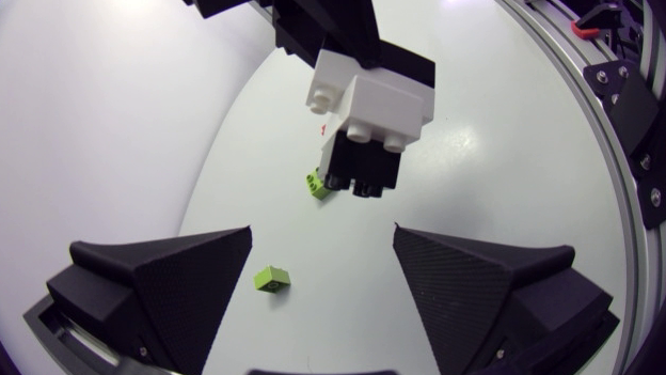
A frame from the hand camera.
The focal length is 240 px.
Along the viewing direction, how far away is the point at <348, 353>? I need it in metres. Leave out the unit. 0.198
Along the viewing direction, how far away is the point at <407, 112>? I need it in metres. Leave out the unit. 0.100
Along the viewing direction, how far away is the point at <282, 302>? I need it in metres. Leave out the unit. 0.274
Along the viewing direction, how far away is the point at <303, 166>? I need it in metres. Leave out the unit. 0.370
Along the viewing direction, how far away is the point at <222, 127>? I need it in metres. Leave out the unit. 0.746
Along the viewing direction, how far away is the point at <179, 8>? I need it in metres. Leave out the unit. 0.630
